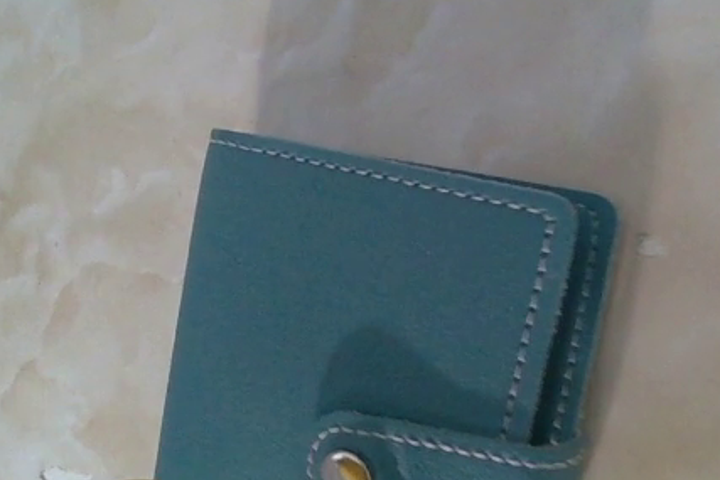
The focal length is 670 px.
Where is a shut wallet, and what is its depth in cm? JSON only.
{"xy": [360, 327], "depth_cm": 11.2}
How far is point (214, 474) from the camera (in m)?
0.122
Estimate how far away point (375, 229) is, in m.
0.111
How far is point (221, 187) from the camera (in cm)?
11.9
